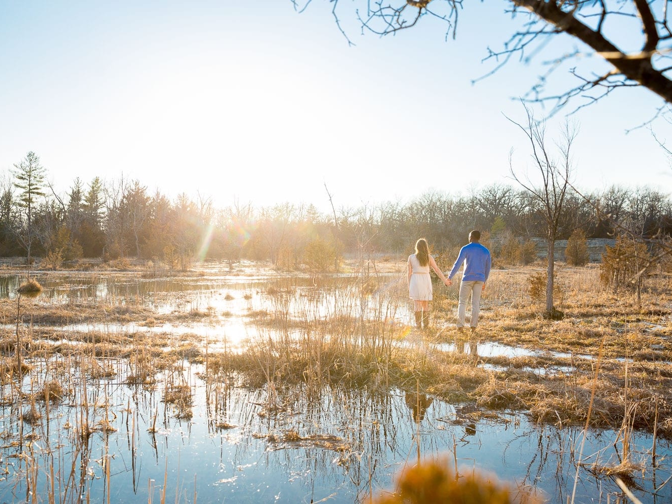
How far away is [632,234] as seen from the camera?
5.80ft

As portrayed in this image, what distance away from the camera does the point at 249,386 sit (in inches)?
218

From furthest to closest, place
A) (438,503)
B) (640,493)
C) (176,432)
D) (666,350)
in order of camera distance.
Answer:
(666,350) > (176,432) > (640,493) > (438,503)

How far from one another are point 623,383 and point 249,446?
162 inches

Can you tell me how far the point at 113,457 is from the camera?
3.62 m

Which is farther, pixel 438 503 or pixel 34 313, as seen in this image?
pixel 34 313

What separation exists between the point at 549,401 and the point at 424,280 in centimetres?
368

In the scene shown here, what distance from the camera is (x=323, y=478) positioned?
337 cm

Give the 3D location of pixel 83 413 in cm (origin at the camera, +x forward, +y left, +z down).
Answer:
(453, 252, 162)

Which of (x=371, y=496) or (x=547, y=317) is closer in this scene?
(x=371, y=496)

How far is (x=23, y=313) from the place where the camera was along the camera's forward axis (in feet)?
33.6

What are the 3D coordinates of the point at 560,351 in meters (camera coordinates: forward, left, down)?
(7.27, -3.53, 1.57)

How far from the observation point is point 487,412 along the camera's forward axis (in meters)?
4.66

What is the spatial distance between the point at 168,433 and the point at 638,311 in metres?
11.2

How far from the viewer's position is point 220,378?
222 inches

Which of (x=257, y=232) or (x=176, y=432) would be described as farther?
(x=257, y=232)

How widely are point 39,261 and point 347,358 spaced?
39.2 m

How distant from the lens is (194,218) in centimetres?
4472

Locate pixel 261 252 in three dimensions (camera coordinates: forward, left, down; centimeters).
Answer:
(4297, 704, 3)

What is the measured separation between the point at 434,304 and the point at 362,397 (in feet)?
25.7

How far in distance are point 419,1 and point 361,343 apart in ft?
15.4

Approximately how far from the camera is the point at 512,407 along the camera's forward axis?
4792 millimetres

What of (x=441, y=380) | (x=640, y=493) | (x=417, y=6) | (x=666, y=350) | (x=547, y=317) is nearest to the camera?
(x=417, y=6)
